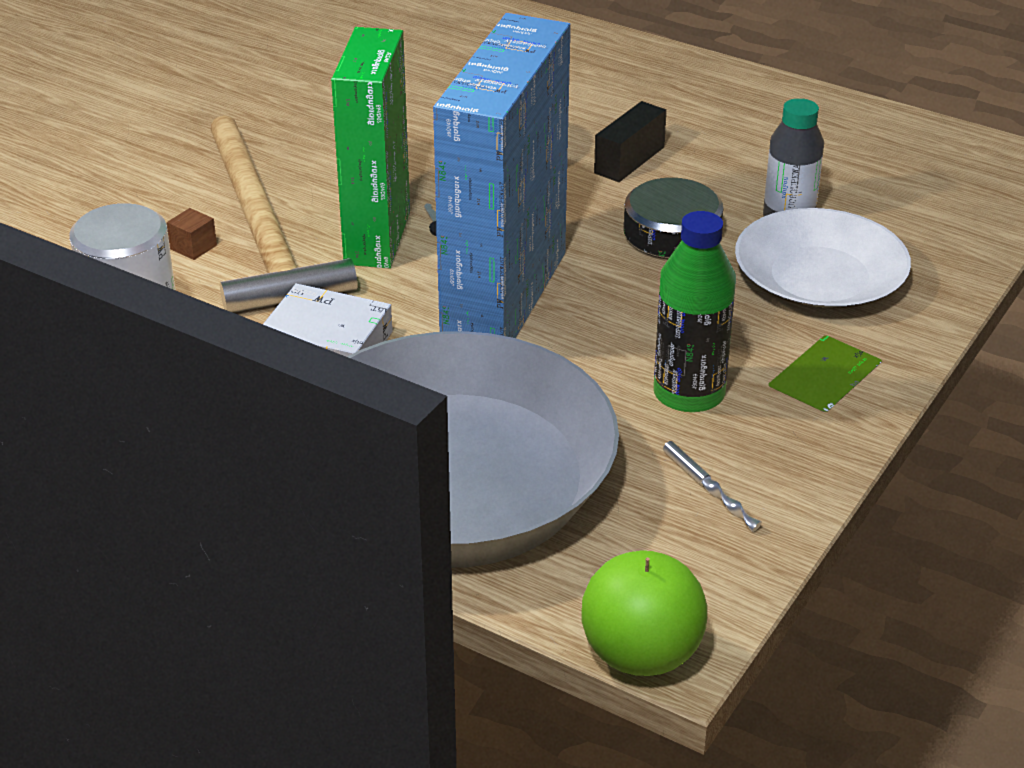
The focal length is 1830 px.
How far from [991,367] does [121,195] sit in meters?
1.351

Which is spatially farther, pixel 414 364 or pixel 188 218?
pixel 188 218

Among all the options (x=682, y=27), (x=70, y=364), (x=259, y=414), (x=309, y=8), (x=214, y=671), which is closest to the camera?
(x=259, y=414)

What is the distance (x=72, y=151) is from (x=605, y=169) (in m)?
0.498

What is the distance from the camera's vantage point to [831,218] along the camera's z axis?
158.9 cm

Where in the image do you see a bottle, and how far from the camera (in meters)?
[695, 318], 1.353 meters

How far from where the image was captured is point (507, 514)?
1309 millimetres

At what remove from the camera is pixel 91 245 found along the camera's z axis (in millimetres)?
1389

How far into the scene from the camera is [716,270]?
134.0cm

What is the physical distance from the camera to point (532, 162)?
55.94 inches

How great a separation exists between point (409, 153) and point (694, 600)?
0.686 m

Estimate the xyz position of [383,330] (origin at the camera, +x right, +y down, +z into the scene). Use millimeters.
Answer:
(-103, -43, 1467)

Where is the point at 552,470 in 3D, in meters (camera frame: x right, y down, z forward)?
(0.030, 0.064, 1.347)

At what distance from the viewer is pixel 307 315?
4.783ft

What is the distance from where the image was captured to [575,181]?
5.483ft

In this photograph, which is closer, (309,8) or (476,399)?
(476,399)

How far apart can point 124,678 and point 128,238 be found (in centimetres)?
60.1

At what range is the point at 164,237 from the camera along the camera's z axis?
1409 millimetres
